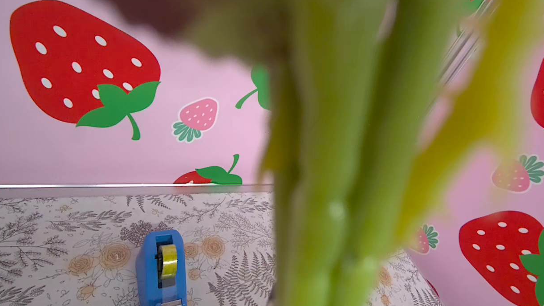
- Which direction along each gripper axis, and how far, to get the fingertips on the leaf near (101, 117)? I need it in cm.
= left by 28.3, down by 10.0, forward by 32.7
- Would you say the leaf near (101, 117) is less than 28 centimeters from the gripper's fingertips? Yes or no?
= No
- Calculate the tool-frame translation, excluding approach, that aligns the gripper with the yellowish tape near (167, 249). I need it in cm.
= left by 18.1, down by 24.5
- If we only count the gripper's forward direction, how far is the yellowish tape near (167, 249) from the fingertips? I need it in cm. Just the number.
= 23.4
